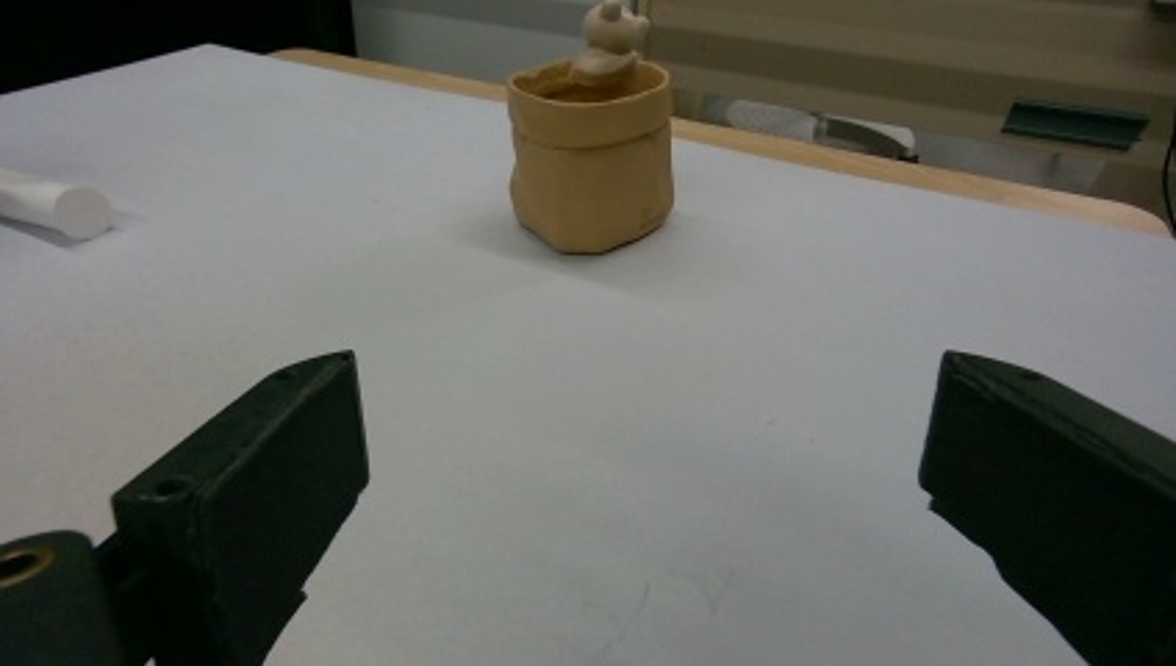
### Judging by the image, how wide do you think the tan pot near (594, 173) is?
Close to 73 mm.

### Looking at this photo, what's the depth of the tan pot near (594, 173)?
Estimated at 267 mm.

